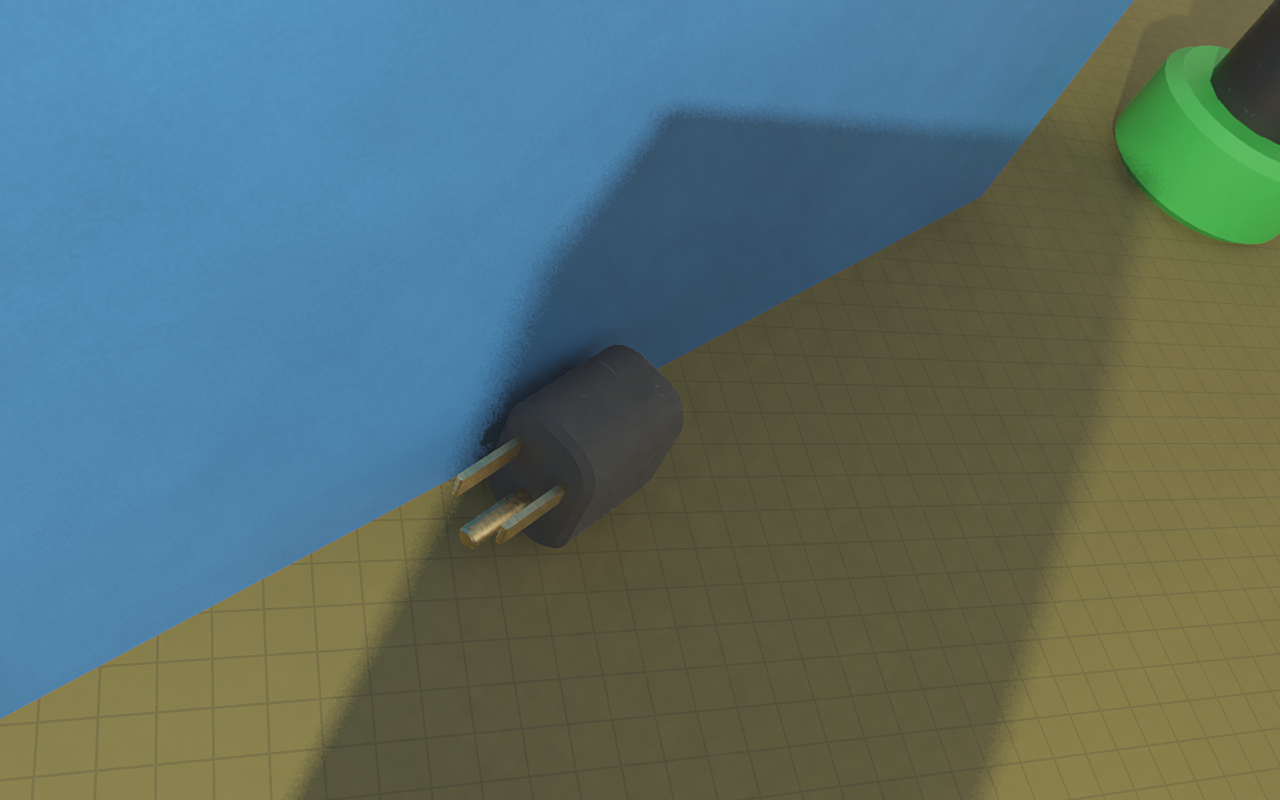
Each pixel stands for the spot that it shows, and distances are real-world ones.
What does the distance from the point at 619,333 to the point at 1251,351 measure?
9.25 inches

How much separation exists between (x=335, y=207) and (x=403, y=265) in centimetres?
2.2

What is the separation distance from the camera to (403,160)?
0.146m

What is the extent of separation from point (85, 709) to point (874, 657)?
15.7cm

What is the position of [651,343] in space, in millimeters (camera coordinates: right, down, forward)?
(3, -13, 265)

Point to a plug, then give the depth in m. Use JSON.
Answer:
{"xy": [575, 450], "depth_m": 0.217}

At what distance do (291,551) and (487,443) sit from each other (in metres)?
0.046

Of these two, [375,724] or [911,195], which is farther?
[911,195]

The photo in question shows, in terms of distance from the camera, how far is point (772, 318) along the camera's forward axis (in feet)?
1.004

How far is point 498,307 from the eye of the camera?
0.197 meters

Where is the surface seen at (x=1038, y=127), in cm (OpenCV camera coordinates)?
(14.0, -9.6, 40.6)

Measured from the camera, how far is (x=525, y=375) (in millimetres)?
229

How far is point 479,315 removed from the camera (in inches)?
7.65

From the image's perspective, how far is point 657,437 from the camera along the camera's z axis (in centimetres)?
23.0

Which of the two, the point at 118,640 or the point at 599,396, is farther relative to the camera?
the point at 599,396

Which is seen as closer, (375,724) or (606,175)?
(606,175)

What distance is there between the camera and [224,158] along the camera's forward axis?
12.4cm

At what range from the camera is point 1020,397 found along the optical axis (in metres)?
0.320
